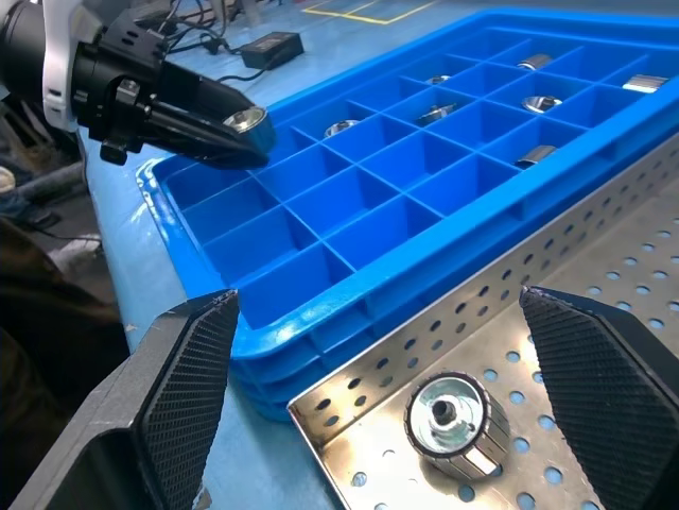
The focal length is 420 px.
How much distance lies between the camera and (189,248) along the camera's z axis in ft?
0.693

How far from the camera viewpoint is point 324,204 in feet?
0.878

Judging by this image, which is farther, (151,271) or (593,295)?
(151,271)

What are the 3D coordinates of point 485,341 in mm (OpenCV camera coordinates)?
(73, 42, 201)

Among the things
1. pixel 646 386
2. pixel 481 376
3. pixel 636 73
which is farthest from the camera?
pixel 636 73

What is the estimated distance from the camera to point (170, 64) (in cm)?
22.3

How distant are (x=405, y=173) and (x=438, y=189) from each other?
0.169 feet

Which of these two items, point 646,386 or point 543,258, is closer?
point 646,386

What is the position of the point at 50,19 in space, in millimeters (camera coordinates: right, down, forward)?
(-123, -102, 180)

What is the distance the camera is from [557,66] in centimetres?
31.8

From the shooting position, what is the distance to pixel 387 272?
0.537ft

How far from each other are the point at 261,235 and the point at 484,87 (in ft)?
0.775

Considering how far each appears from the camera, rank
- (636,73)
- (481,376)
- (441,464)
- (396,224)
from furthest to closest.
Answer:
(636,73)
(396,224)
(481,376)
(441,464)

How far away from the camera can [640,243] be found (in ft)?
0.729

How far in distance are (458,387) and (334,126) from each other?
0.797 ft

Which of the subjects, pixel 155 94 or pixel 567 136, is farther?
pixel 567 136

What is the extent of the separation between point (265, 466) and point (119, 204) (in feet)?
1.064

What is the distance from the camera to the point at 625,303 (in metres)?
0.201

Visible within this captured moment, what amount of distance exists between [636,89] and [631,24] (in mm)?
72

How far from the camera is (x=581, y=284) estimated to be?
213 mm

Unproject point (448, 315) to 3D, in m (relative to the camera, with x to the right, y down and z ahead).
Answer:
(0.049, 0.026, 0.181)

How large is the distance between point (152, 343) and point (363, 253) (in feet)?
0.563

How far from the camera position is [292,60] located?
623 mm
